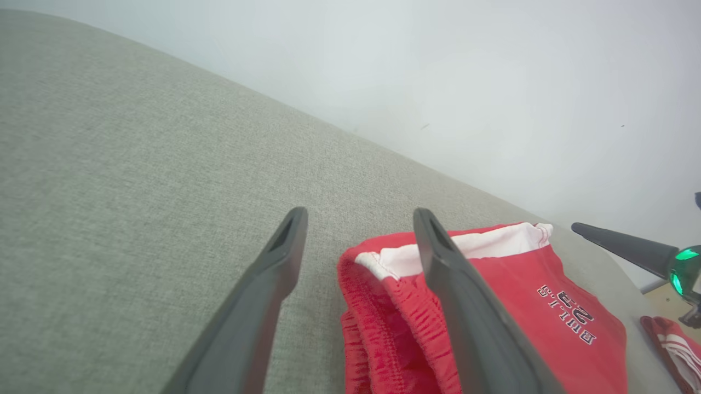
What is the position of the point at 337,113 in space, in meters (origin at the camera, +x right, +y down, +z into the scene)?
(-0.026, -0.179, 0.503)

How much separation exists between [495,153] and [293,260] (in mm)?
594

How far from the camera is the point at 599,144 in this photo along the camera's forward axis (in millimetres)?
553

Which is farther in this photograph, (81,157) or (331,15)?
(331,15)

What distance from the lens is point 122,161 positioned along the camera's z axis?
0.160m

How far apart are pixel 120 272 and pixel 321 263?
0.106 m

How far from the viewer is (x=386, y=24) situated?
1.343 ft

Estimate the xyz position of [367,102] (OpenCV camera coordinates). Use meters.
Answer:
(0.030, -0.195, 0.490)

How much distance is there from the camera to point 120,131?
174 millimetres

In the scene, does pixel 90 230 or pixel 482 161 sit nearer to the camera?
pixel 90 230

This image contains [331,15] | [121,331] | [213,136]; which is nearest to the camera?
[121,331]

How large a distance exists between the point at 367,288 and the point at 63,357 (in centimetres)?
13.2

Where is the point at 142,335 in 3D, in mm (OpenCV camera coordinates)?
(-92, 57, 111)

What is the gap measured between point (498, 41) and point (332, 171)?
39.3 centimetres

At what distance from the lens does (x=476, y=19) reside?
0.406 metres

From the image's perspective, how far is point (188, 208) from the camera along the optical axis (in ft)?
0.521

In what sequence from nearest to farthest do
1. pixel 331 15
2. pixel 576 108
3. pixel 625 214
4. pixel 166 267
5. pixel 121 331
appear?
pixel 121 331 → pixel 166 267 → pixel 331 15 → pixel 576 108 → pixel 625 214

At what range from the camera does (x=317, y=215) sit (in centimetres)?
20.3

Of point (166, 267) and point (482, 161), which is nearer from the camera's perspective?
point (166, 267)

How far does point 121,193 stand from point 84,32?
0.231 meters

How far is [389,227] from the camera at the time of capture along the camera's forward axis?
0.236 m

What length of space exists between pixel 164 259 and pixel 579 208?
876 millimetres

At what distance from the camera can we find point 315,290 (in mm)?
162
